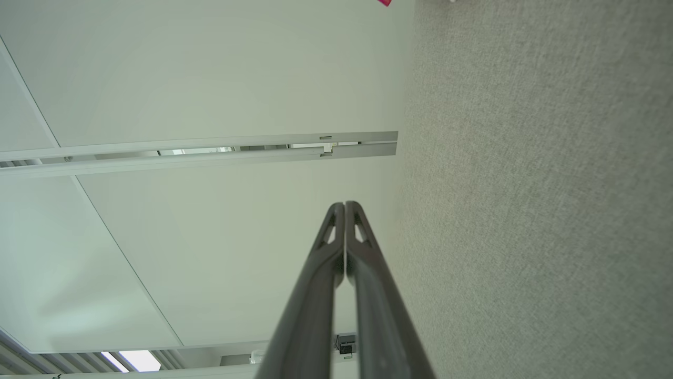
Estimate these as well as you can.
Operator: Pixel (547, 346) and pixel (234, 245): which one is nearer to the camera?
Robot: pixel (547, 346)
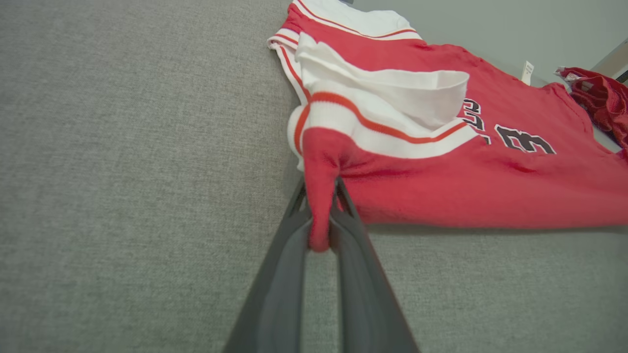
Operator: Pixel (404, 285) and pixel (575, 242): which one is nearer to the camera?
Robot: pixel (404, 285)
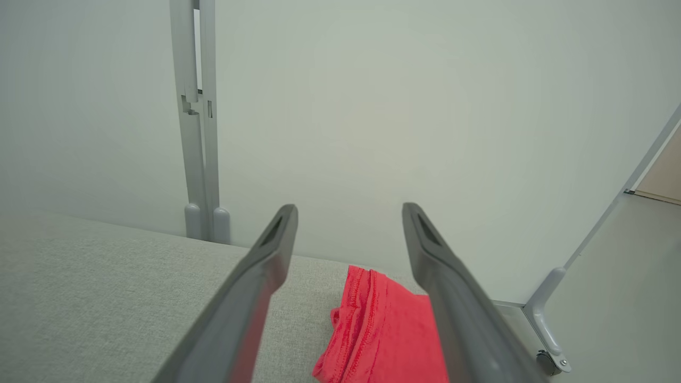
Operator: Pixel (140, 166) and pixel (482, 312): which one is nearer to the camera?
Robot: pixel (482, 312)
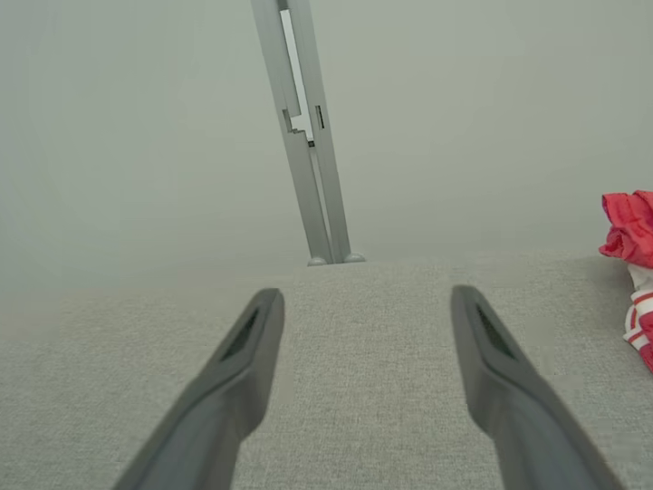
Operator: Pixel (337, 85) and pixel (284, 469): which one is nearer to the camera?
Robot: pixel (284, 469)
